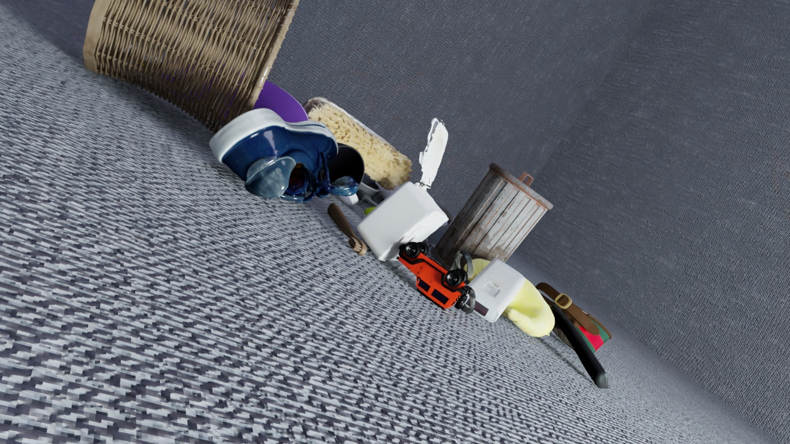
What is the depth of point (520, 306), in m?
0.87
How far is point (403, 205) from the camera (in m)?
0.68
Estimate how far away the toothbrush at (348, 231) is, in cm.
72.5
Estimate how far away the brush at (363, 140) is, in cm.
109.6
